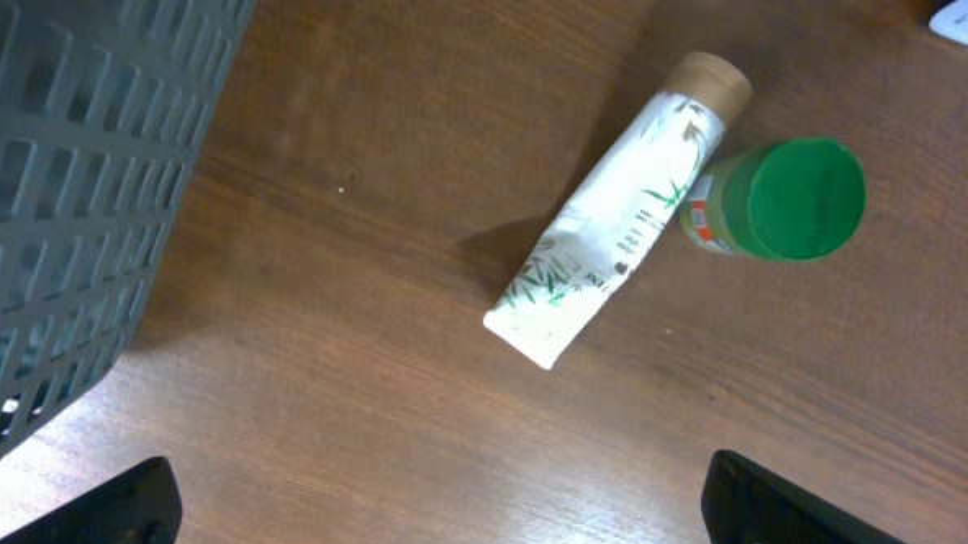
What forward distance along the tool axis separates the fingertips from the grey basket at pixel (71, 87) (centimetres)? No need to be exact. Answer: The along-axis distance from the fingertips to the grey basket at pixel (71, 87) works out to 12 centimetres.
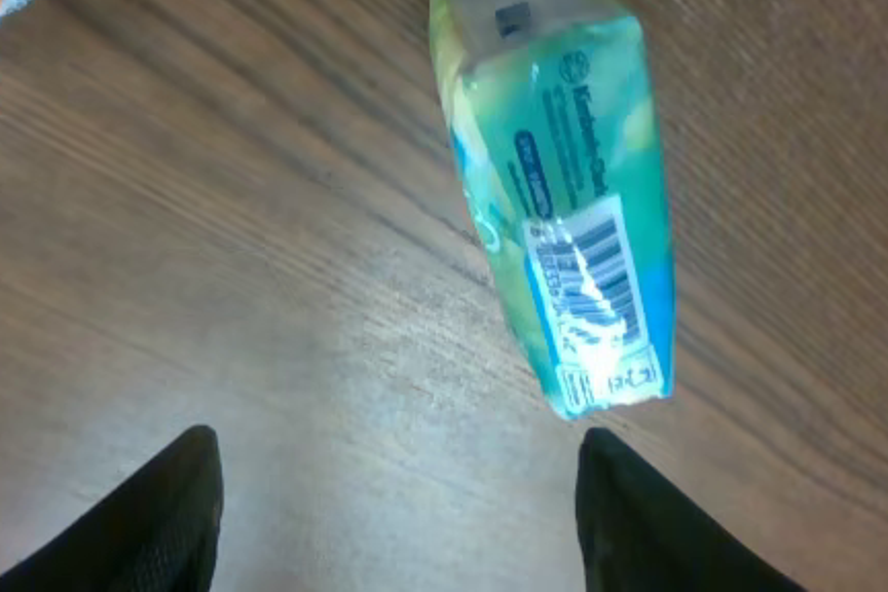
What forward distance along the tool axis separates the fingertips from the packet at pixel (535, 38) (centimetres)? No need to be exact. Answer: The along-axis distance from the fingertips to the packet at pixel (535, 38) works out to 2 centimetres.
